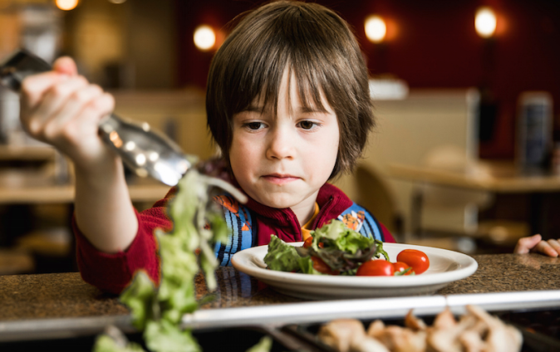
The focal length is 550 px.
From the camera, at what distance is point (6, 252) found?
308 cm

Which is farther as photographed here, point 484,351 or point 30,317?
point 30,317

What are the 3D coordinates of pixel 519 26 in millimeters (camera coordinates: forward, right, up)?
(9891, 4347, 2705)

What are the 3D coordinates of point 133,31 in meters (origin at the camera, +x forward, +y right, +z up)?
(11.30, -3.04, 3.01)

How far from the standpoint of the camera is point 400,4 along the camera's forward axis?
33.1 feet

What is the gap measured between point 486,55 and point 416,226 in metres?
5.74

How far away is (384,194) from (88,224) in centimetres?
345

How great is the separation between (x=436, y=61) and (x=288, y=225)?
31.4 ft

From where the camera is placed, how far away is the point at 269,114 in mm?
1083

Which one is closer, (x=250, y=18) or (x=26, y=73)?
(x=26, y=73)

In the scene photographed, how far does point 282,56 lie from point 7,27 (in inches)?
433

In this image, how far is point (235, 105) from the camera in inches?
44.9

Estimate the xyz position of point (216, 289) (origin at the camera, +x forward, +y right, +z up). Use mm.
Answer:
(795, -93, -165)

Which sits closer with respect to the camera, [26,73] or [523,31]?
[26,73]

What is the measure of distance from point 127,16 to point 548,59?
8204 millimetres

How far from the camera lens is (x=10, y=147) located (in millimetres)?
5863

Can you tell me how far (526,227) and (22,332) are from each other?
495cm

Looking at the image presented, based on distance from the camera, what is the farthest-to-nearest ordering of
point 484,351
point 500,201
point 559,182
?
point 500,201, point 559,182, point 484,351

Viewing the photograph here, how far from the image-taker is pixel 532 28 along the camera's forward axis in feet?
32.4

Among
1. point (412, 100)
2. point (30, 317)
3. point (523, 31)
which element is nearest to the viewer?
point (30, 317)

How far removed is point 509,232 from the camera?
15.1ft

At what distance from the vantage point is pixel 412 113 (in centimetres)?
582

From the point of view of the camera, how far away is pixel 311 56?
1129 mm
